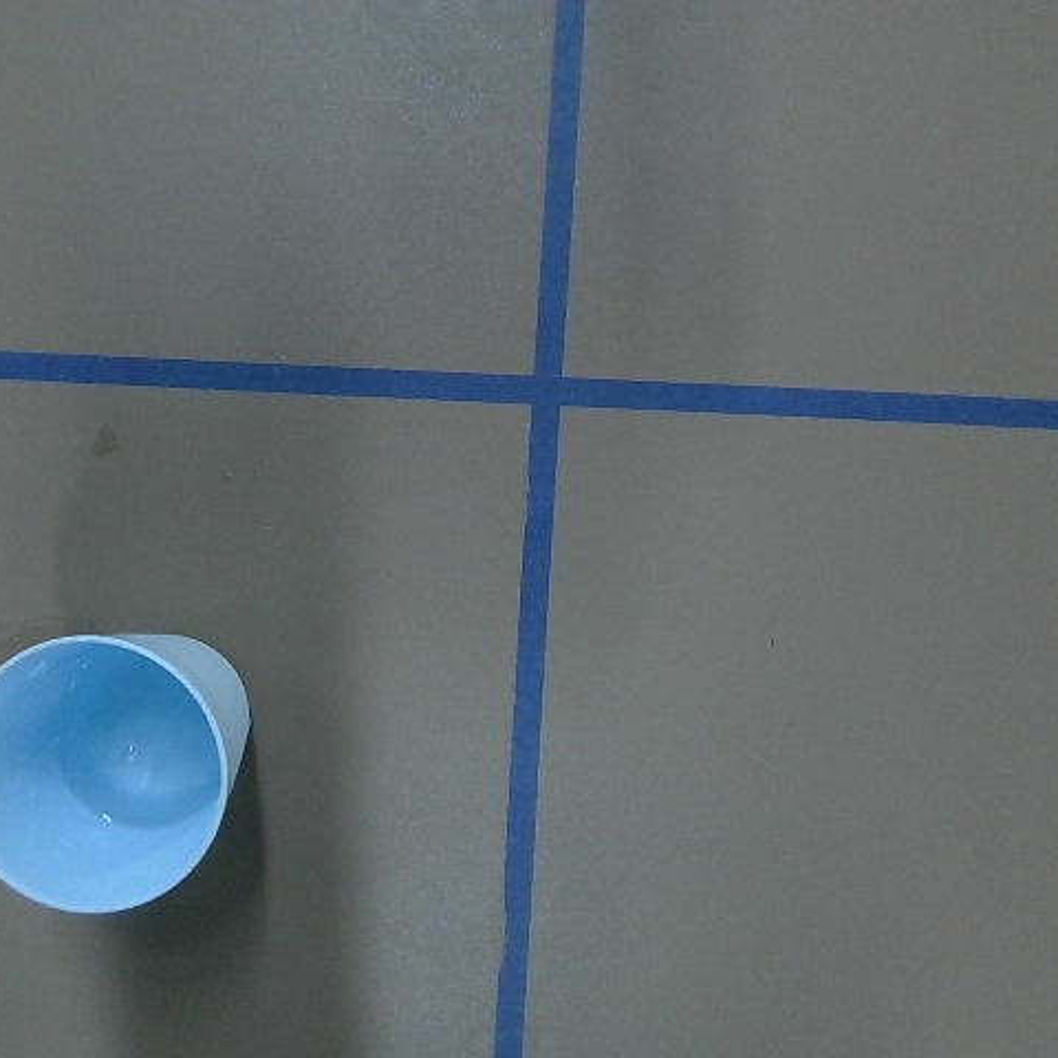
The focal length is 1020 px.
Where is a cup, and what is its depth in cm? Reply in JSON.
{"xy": [100, 743], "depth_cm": 35.3}
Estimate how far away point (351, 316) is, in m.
0.357
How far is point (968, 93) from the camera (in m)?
0.347
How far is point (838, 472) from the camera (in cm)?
35.2
